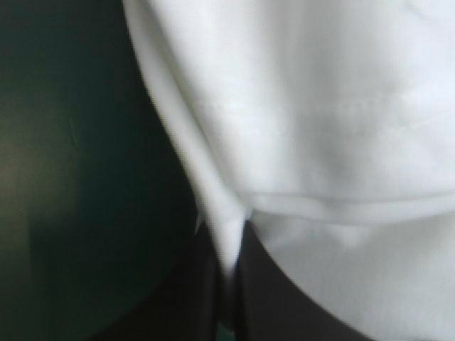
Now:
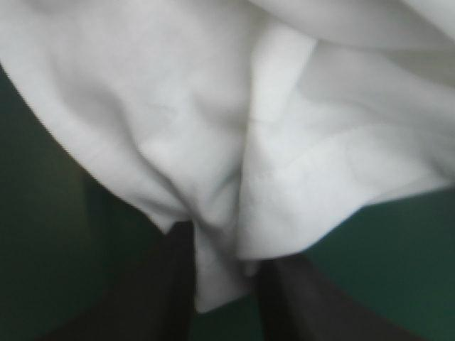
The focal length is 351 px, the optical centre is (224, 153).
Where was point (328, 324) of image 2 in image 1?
on the gripper
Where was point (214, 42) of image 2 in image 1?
out of view
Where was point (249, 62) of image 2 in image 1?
out of view
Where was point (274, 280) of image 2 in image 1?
on the gripper
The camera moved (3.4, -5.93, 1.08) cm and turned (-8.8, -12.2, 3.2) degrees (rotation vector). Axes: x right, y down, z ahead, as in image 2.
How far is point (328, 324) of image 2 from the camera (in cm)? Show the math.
Same point in image 1: it moves with the camera, so can't triangulate
Depth ≈ 6.3 cm
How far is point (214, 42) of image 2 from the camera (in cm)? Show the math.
Same point in image 1: out of view, so can't triangulate
Depth ≈ 10.0 cm
